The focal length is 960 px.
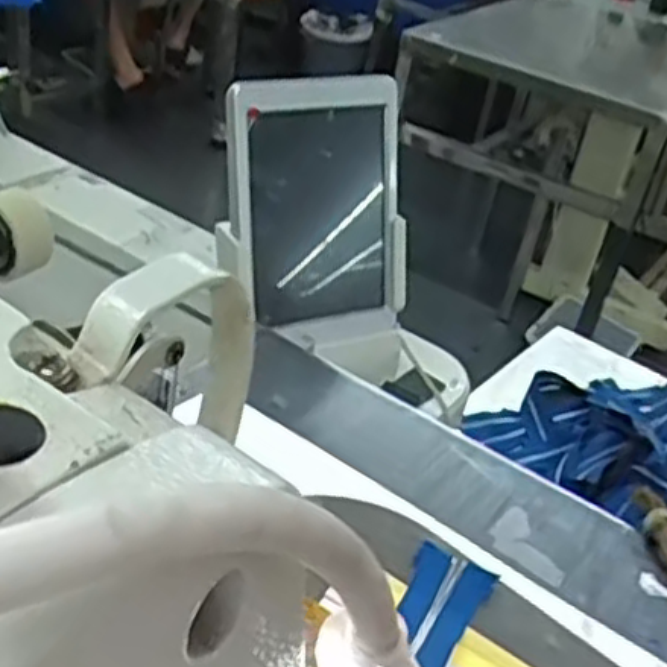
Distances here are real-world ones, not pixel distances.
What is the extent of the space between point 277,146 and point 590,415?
1.703ft

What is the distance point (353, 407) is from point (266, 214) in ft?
0.716

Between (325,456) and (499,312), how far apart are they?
2008 millimetres

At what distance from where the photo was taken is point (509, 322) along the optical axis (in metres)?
2.514

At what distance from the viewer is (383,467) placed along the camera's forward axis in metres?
0.536

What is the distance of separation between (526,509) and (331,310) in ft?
1.013

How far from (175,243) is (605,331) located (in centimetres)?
161.7

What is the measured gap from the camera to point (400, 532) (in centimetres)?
49.8

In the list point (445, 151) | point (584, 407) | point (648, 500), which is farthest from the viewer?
point (445, 151)

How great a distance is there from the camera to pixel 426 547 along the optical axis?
48.1 centimetres

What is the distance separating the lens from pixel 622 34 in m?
2.414

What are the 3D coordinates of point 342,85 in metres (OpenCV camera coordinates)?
(0.007, -0.199, 0.769)

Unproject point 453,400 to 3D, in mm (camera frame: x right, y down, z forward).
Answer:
(102, 57, 821)

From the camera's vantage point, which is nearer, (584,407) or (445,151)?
(584,407)

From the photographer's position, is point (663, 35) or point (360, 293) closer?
point (360, 293)

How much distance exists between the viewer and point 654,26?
7.767 ft

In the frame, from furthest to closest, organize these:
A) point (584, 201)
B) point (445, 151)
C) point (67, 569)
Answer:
point (445, 151), point (584, 201), point (67, 569)

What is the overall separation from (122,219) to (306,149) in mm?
340

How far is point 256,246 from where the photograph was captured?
742mm

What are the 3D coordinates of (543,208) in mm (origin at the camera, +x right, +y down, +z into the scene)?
(523, -312, 2416)

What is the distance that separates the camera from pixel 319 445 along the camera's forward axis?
1.796 ft

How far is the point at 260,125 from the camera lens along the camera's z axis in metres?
0.707

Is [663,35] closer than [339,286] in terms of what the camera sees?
No
